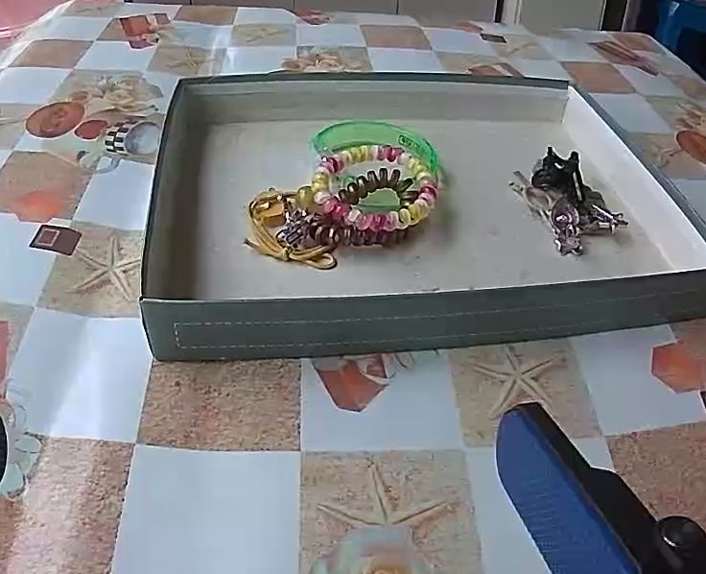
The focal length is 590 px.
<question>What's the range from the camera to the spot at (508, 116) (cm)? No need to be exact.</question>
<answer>Close to 42 cm.</answer>
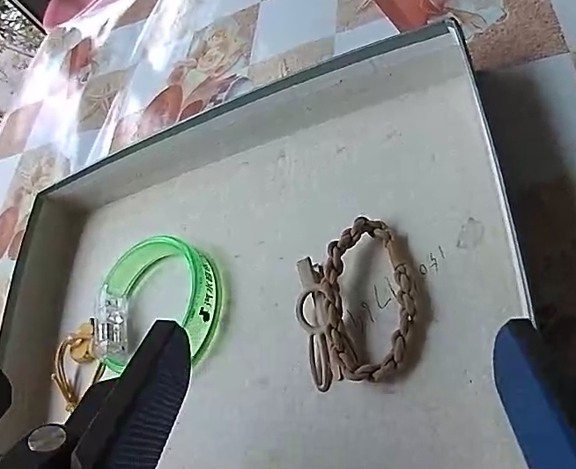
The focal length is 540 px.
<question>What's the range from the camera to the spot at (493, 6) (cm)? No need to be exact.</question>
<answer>Close to 26 cm.</answer>
